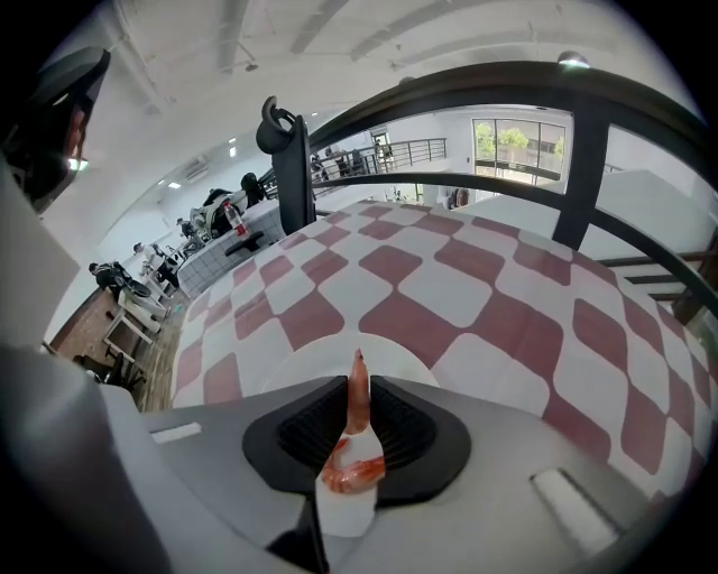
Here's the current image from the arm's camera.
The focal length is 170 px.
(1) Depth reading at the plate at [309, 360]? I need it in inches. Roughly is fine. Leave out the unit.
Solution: 6
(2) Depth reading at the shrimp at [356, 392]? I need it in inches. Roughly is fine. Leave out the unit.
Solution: 4
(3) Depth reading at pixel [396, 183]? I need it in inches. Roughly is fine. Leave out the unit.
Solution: 18
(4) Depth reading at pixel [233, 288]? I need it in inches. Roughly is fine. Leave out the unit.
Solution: 12
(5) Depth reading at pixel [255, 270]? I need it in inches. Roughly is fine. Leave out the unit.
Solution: 13
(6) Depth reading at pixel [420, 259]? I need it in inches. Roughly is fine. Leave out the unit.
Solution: 9
